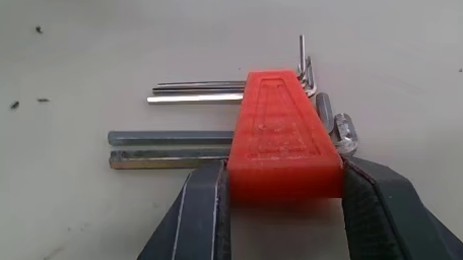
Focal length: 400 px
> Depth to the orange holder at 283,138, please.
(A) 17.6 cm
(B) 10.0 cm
B
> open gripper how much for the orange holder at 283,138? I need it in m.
0.024 m
